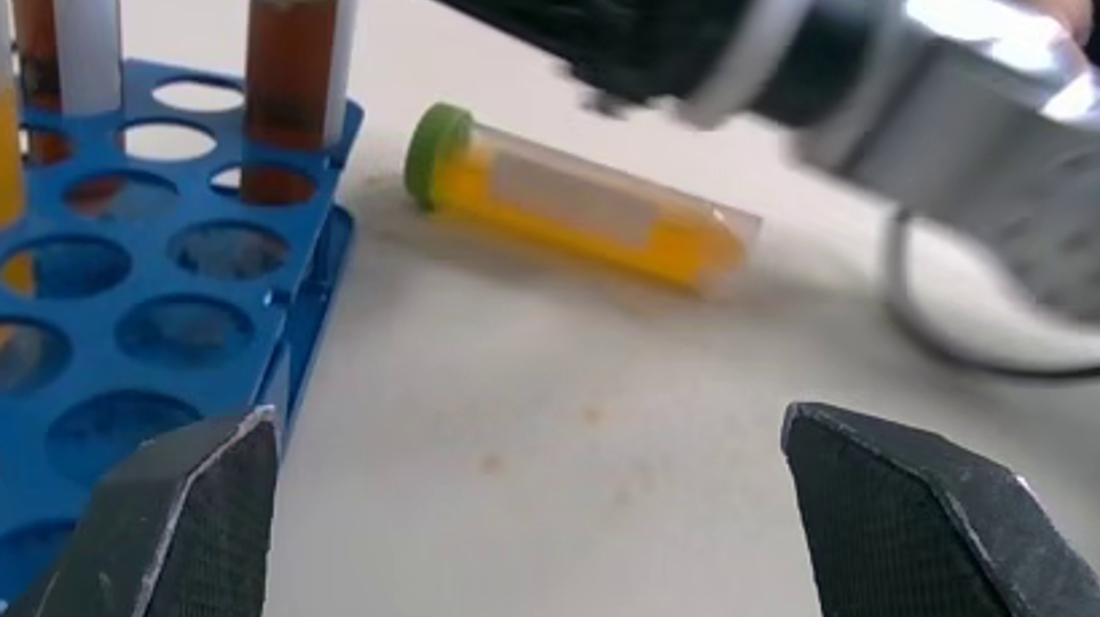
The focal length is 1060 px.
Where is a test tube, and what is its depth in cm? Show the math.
Position in the image: (532, 191)
Endpoints: (411, 147), (739, 267)
Size in the image = √((739 - 411)² + (267 - 147)²) = 349 px
Real size ≈ 11.3 cm
Distance from the camera = focal length · real size / size in the image = 1060 · 11.3 / 349 = 34.3 cm
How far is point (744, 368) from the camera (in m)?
0.310
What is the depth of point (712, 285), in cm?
34.4
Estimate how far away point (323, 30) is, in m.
0.276
